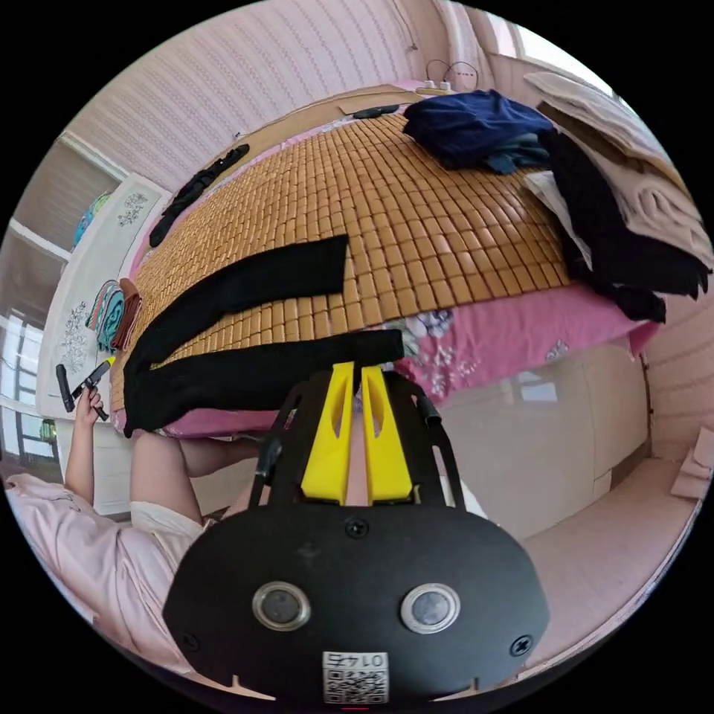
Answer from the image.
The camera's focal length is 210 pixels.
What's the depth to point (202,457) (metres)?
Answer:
0.47
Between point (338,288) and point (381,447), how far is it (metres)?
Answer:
0.25
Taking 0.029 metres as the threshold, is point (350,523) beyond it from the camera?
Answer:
Yep.
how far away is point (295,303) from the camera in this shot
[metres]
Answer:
0.30
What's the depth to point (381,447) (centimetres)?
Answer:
7
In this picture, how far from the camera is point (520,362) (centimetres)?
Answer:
22
